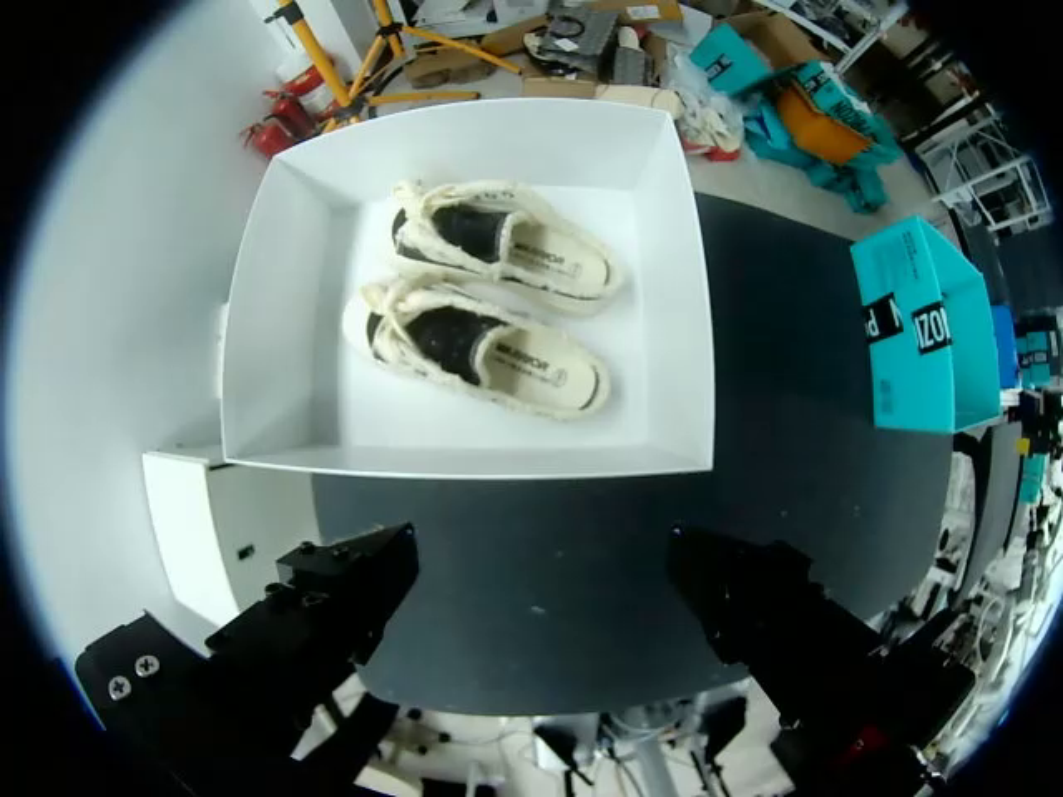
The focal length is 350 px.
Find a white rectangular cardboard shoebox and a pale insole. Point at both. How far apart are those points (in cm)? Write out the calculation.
White rectangular cardboard shoebox: at (308, 405), depth: about 32.6 cm
Pale insole: at (533, 366), depth: about 31.0 cm
Gap in the image plane: about 25.4 cm
Depth gap = 32.6 - 31.0 = 1.6 cm
Total distance = sqrt(gap in the image plane^2 + depth gap^2) = sqrt(25.4^2 + 1.6^2) = 25.5 cm
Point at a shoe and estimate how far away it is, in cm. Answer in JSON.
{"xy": [422, 327], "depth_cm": 27.6}
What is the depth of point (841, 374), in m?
0.350
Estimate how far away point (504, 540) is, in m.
0.344
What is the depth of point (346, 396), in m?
0.337
